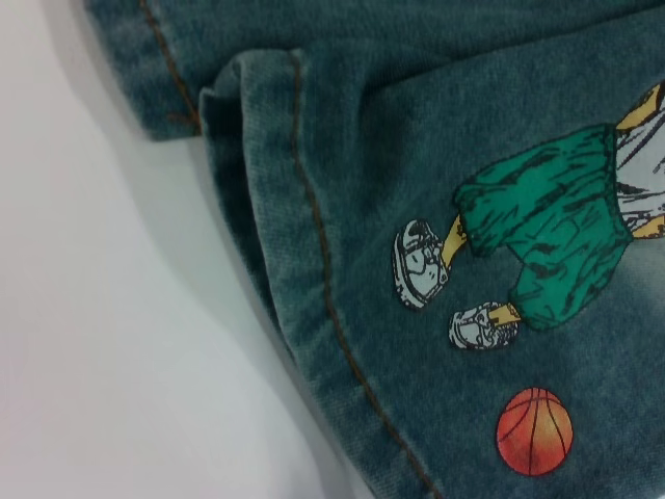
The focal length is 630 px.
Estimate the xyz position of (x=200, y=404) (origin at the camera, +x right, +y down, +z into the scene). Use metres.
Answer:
(-0.033, 0.040, 0.166)

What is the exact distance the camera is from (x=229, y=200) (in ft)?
0.537

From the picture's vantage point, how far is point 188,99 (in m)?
0.159

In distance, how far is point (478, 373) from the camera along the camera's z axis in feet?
0.626

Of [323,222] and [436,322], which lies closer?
[323,222]

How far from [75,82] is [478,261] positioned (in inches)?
4.79

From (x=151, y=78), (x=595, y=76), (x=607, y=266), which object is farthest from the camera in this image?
(x=607, y=266)

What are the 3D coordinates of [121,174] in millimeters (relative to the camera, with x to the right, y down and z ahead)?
(-52, -20, 161)

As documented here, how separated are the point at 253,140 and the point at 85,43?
0.050 meters

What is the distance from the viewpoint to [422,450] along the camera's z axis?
18.4 centimetres

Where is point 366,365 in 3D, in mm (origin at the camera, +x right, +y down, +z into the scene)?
(11, 31, 177)

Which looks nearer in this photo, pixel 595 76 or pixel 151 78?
pixel 151 78

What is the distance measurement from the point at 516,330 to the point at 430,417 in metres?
0.039

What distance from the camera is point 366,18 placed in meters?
0.175

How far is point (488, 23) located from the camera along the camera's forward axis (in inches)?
7.45

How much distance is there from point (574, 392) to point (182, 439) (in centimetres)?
12.2

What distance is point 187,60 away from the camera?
158 mm

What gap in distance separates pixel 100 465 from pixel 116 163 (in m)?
0.075

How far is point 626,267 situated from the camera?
0.696 feet

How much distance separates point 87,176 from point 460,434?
0.126 metres

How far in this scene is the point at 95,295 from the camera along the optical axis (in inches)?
6.22

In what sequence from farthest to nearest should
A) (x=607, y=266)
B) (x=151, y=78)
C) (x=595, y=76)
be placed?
(x=607, y=266), (x=595, y=76), (x=151, y=78)
